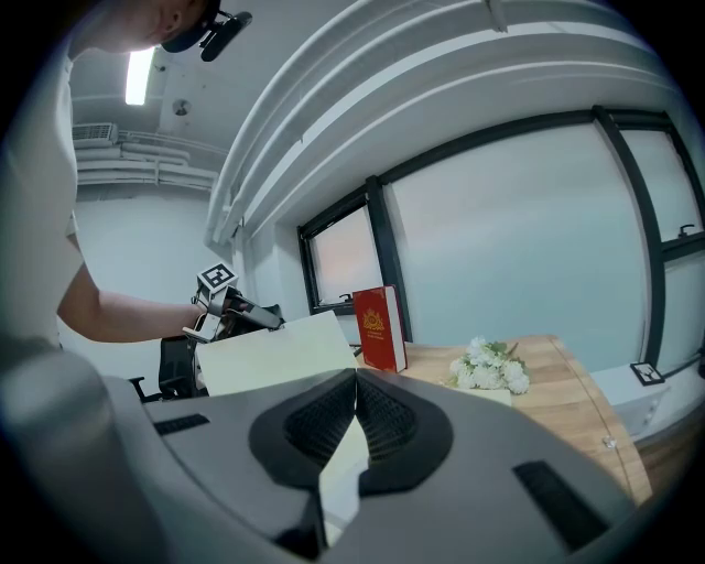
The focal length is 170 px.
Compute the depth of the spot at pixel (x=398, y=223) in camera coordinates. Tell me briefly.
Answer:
About 42.0 inches from the camera.
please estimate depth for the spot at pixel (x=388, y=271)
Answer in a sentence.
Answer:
I'd say 41.2 inches.
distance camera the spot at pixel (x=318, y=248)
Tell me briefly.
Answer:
Estimated at 61.3 inches.
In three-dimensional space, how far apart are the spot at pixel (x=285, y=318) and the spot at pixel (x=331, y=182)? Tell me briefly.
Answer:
Close to 46.4 inches.
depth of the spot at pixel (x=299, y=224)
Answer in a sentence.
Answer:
That's 61.6 inches.
